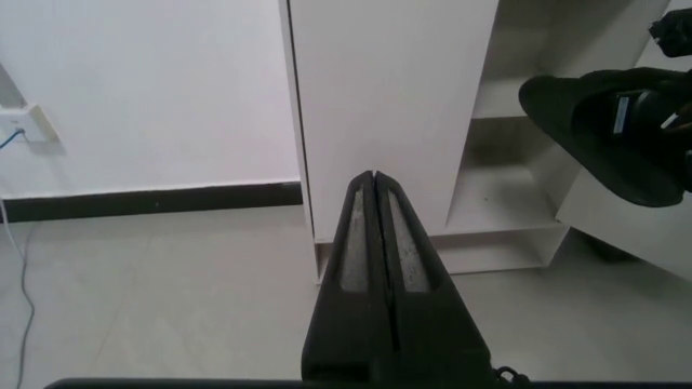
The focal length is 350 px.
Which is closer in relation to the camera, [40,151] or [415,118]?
[415,118]

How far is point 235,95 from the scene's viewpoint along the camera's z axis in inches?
30.65

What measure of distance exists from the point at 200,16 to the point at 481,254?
2.625 ft

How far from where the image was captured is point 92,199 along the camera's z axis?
89.6 cm

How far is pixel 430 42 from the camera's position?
46.8 cm

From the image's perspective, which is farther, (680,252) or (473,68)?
(680,252)

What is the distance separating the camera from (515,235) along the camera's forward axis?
34.14 inches

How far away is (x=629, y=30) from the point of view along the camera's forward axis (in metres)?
0.53

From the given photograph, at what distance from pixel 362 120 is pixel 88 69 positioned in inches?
23.85

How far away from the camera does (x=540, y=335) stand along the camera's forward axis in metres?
0.72

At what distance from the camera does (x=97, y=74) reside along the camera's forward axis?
728mm

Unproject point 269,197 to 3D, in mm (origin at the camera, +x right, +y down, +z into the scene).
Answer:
(-195, -5, 941)

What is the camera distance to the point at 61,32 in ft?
2.23

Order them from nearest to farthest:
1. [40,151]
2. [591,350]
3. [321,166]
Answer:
1. [321,166]
2. [591,350]
3. [40,151]

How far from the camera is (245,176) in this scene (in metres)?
0.91

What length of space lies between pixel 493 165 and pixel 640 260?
0.42 meters

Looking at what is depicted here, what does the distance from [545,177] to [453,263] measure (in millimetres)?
278

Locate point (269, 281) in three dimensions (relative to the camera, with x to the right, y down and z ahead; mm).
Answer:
(-166, 186, 799)

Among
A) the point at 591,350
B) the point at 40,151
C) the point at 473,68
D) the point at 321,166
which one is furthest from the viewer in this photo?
the point at 40,151

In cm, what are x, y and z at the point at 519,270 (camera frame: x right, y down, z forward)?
(42.0, 17.0, 83.1)

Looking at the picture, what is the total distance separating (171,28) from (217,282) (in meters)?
0.54

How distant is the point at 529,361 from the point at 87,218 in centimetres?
110.5

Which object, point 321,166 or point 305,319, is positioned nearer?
point 321,166
